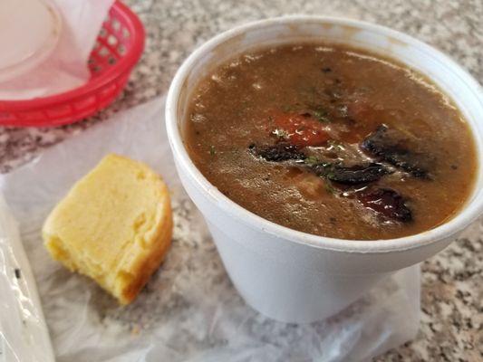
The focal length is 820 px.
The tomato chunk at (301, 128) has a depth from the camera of twenty-eight centimetres.
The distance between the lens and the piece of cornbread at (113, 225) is thirty-two centimetres.
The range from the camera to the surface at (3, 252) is thirty centimetres.
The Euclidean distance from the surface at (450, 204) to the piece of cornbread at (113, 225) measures thirteen centimetres.
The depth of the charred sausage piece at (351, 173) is twenty-seven centimetres.
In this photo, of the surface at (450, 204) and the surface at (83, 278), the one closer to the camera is the surface at (450, 204).
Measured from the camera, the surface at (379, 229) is twenty-six centimetres away.
